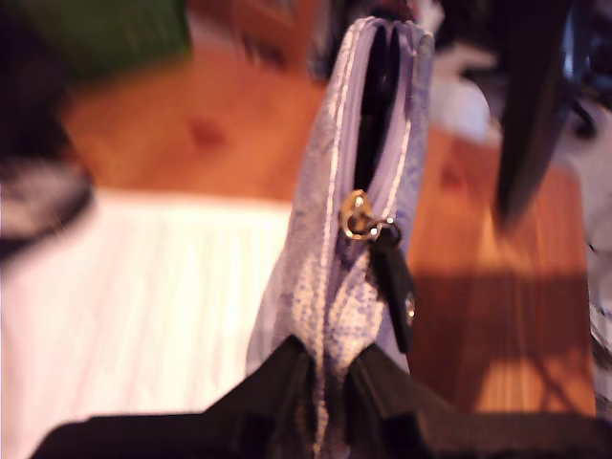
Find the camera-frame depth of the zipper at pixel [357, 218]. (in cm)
~10.8 cm

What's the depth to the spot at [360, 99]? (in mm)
~125 mm

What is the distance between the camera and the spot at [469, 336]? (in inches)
~11.4 in

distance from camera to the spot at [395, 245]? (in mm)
~107 mm

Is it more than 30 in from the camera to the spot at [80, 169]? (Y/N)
N

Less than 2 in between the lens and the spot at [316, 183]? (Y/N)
N

